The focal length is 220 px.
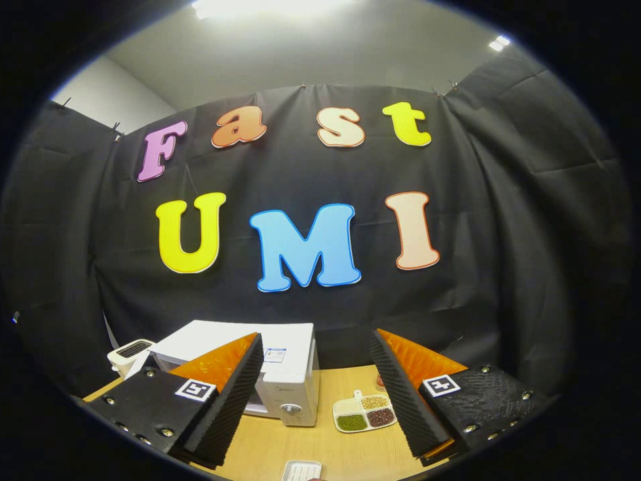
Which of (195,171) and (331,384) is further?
(195,171)

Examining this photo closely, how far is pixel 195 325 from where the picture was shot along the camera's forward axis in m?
0.529

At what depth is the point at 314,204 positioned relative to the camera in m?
0.693

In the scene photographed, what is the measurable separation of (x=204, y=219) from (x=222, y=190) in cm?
12.9

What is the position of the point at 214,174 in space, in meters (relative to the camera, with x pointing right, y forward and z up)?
(-0.378, 0.666, 0.275)

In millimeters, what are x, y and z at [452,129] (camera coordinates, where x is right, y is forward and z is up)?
(588, 682, 555)

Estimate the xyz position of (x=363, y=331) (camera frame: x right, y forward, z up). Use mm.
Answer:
(149, 653, -350)

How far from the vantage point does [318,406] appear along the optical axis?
42.1cm

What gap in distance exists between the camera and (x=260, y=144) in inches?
26.98

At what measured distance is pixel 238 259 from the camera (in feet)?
2.170

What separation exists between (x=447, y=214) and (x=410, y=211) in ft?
0.514

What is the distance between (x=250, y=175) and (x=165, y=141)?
20.19 inches

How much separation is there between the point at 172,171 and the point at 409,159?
0.929 m

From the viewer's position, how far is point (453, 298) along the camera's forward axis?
2.131ft

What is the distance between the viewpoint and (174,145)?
2.161 ft

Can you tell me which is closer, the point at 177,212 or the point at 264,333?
the point at 264,333

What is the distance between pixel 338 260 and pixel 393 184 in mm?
364

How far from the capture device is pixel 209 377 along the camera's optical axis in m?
0.073

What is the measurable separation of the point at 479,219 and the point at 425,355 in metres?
0.785

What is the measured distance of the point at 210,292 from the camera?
64.2 cm

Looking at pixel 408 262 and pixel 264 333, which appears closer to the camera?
pixel 264 333
